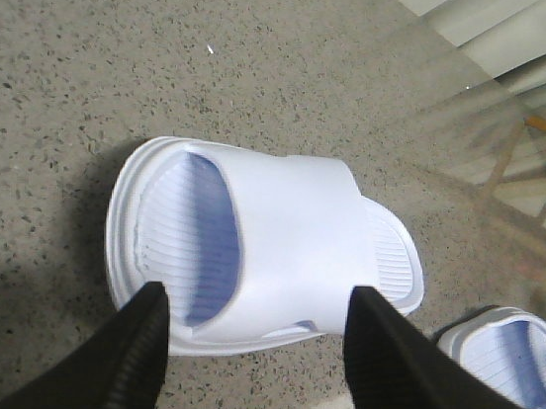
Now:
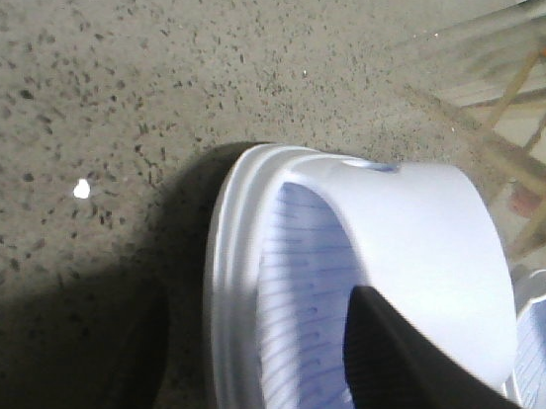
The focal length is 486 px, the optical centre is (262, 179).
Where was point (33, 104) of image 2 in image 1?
[11, 90]
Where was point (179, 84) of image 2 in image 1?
[119, 94]
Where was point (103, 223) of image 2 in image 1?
[52, 167]
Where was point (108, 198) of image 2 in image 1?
[57, 152]
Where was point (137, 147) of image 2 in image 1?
[83, 127]
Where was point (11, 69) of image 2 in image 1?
out of view
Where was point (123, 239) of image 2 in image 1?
[66, 180]
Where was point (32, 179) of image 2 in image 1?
[5, 131]
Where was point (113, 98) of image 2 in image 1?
[67, 95]
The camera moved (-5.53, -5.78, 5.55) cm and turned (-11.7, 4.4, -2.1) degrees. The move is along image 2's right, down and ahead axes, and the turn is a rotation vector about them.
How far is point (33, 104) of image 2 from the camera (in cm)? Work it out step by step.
Same point in image 1: (11, 90)
Lens distortion: small
With the camera's turn undone = (11, 90) rotated by (11.7, -4.4, 2.1) degrees = (-51, -36)
Disparity in y = -36 - 104 = -140 px
Pixels from centre = -36 - 179 = -215 px
Depth = (focal length · move down - pixels from centre · move ahead) / disparity = (486 · (-5.78) - (-215) · 5.55) / (-140) = (-2809.08 - (-1193.25)) / (-140) = -1615.83 / (-140) = 11.5 cm
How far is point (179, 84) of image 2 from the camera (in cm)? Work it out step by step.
Same point in image 1: (119, 94)
Lens distortion: small
With the camera's turn undone = (119, 94) rotated by (11.7, -4.4, 2.1) degrees = (72, -24)
Disparity in y = -24 - 84 = -108 px
Pixels from centre = -24 - 179 = -203 px
Depth = (focal length · move down - pixels from centre · move ahead) / disparity = (486 · (-5.78) - (-203) · 5.55) / (-108) = (-2809.08 - (-1126.65)) / (-108) = -1682.43 / (-108) = 15.6 cm
